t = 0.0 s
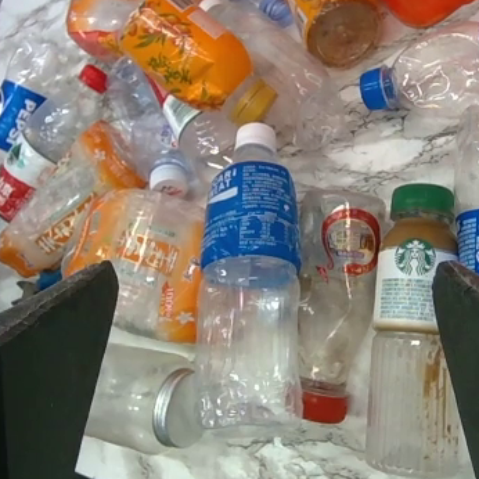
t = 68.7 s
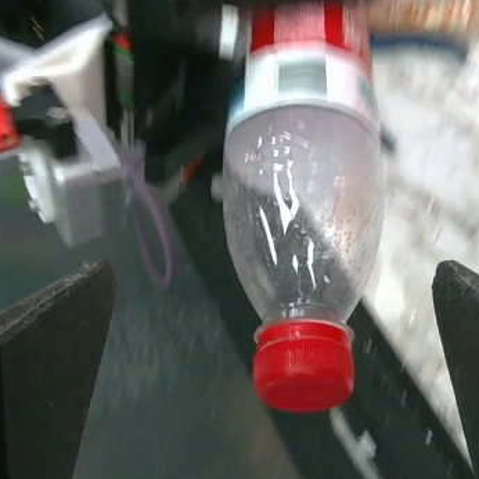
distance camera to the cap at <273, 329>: 185 mm
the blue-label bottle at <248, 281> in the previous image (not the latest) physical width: 60 mm
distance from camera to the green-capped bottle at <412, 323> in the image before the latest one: 312 mm
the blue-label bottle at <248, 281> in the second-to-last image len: 204 mm
